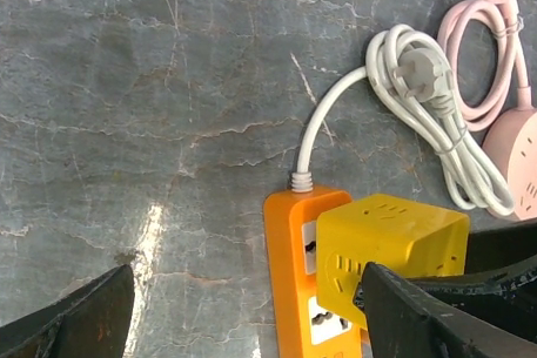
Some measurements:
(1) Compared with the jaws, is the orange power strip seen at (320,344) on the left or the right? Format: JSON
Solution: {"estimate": "right"}
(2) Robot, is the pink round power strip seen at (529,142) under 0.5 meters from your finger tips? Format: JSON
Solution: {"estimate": true}
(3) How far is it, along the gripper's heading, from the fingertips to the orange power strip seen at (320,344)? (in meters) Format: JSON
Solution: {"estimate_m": 0.046}
